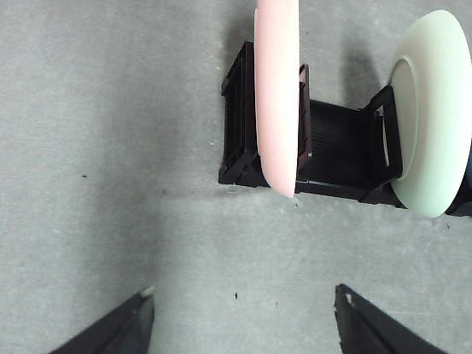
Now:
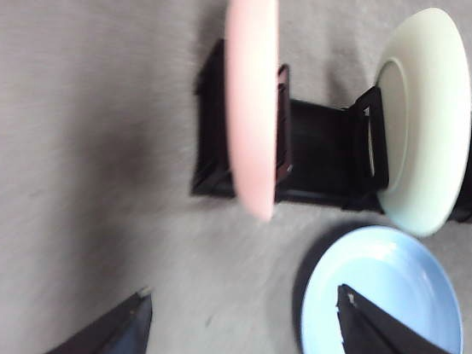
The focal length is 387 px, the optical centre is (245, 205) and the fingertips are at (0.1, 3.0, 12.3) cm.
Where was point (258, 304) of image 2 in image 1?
[282, 284]
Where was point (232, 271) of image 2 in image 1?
[258, 253]
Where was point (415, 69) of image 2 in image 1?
[424, 64]
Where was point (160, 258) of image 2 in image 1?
[191, 238]
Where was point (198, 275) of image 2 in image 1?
[226, 254]
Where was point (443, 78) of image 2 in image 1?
[449, 68]
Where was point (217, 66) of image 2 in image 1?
[243, 67]
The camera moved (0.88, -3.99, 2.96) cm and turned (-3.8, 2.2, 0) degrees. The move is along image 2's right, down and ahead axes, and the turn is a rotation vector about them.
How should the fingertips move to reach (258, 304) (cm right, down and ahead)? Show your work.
Match in image 1: (282, 284)
Lens distortion: small
With the camera's turn undone = (282, 284) rotated by (3.8, -2.2, 0) degrees = (267, 257)
Parallax in y = 257 - 304 = -47 px
Pixels from centre = 257 - 205 = 52 px
Depth = (focal length * move down - pixels from centre * move ahead) / parallax = (387 * (-3.99) - 52 * 2.96) / (-47) = (-1544.13 - 153.92) / (-47) = -1698.05 / (-47) = 36.1 cm
Right of the camera = (x - centre x) * depth / focal length = (258 - 245) * 36.1 / 387 = 1.2 cm
Down from the camera = (y - centre y) * depth / focal length = (304 - 205) * 36.1 / 387 = 9.2 cm
Offset = (right, down, depth) - fingertips = (1.2, 9.2, 36.1) - (0.1, 3.0, 12.3) = (1.1, 6.2, 23.8) cm
Between the fingers? no
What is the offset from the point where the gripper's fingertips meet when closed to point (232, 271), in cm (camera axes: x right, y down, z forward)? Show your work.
Match in image 1: (258, 253)
Lens distortion: small
With the camera's turn undone = (258, 253) rotated by (3.8, -2.2, 0) degrees = (243, 227)
Parallax in y = 227 - 271 = -44 px
Pixels from centre = 227 - 205 = 22 px
Depth = (focal length * move down - pixels from centre * move ahead) / parallax = (387 * (-3.99) - 22 * 2.96) / (-44) = (-1544.13 - 65.12) / (-44) = -1609.25 / (-44) = 36.6 cm
Right of the camera = (x - centre x) * depth / focal length = (232 - 245) * 36.6 / 387 = -1.2 cm
Down from the camera = (y - centre y) * depth / focal length = (271 - 205) * 36.6 / 387 = 6.2 cm
Offset = (right, down, depth) - fingertips = (-1.2, 6.2, 36.6) - (0.1, 3.0, 12.3) = (-1.3, 3.2, 24.3) cm
Between the fingers? no
